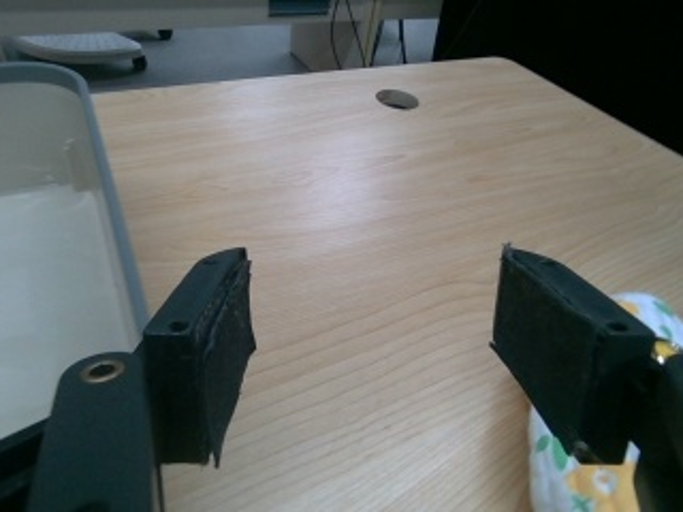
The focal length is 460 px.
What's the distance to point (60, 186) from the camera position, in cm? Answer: 33.1 cm
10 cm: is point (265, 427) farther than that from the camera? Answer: yes
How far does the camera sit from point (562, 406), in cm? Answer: 7.6 cm
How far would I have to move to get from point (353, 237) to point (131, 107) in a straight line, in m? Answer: 0.262 m
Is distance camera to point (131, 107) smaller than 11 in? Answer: no
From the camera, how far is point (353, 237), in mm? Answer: 342 mm
